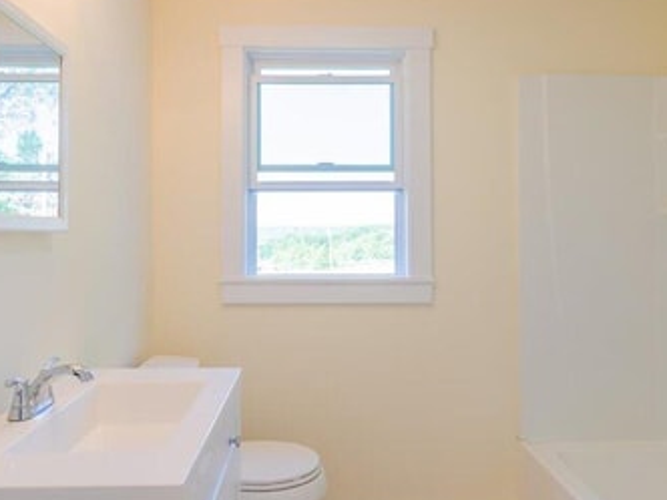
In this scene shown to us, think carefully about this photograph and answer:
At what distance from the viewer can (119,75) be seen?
85.8 inches

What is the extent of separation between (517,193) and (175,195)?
144 cm

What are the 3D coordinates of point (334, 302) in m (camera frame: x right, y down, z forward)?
(0.00, 0.22, 2.67)

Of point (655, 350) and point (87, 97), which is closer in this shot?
point (87, 97)

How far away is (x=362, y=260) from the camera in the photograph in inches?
109

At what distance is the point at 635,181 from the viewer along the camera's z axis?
270cm

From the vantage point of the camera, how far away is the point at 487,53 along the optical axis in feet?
8.83

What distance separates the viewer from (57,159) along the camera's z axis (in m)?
1.57

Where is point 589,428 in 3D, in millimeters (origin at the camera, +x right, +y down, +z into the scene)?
(1074, 748, 2693)

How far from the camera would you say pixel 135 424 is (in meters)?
1.62

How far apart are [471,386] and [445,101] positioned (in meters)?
1.21

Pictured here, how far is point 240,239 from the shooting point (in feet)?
8.68

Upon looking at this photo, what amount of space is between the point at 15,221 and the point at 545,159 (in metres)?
2.08

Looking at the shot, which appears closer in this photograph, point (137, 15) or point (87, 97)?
point (87, 97)

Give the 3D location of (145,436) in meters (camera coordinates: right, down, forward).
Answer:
(-0.46, 0.46, 1.57)

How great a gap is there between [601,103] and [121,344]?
7.02 feet

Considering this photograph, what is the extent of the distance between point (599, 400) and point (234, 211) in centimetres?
173

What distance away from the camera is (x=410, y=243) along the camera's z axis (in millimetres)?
2678

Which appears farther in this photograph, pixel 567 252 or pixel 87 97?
pixel 567 252

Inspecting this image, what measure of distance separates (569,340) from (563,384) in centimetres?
19

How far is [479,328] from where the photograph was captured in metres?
2.70
